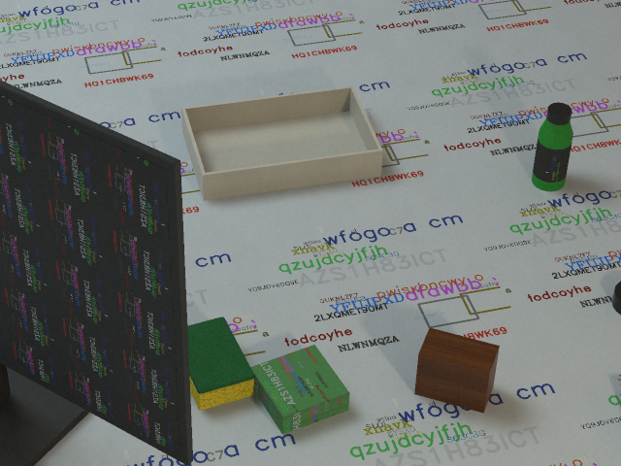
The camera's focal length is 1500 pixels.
What depth would a depth sensor at the camera report for the bottle at (553, 149) in meters? approx. 1.87 meters
Let me know the depth of the point at (164, 361). I need it in meters. approx. 1.35 meters
What distance is the sponge at (217, 365) from the camera at in meters? approx. 1.62 meters
Is the block at (456, 370) further away from the camera than the point at (160, 233)? yes
Given 0.7 meters, is the box at (300, 389) nearer the camera than that? no
For the log: distance between the bottle at (553, 149) and the block at (456, 370) in meters? approx. 0.40 meters
